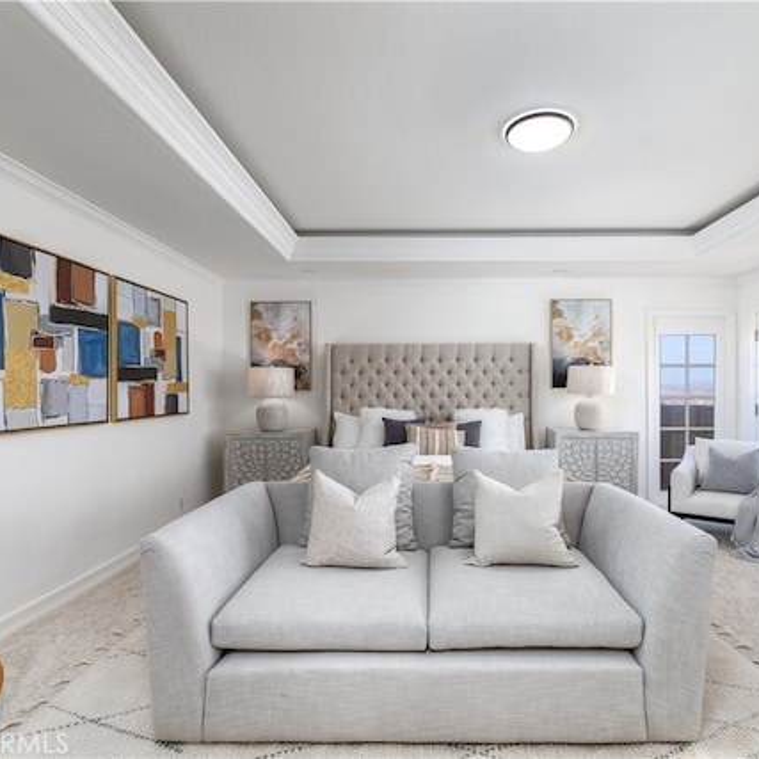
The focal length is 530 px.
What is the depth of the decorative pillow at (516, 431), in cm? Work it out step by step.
Endpoints: (515, 412), (517, 450)
Real span: about 34.2 cm
Apparent span = sqrt((517 - 515)^2 + (450 - 412)^2) = 38 px
Depth = focal length * real span / apparent span = 530 * 34.2 / 38 = 477.0 cm
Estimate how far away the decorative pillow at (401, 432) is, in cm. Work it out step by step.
Endpoints: (382, 422), (423, 422)
Real span: about 34.8 cm
Apparent span = 423 - 382 = 41 px
Depth = focal length * real span / apparent span = 530 * 34.8 / 41 = 449.9 cm
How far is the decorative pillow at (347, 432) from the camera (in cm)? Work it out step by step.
Endpoints: (346, 413), (346, 448)
Real span: about 31.3 cm
Apparent span = 448 - 413 = 35 px
Depth = focal length * real span / apparent span = 530 * 31.3 / 35 = 474.0 cm
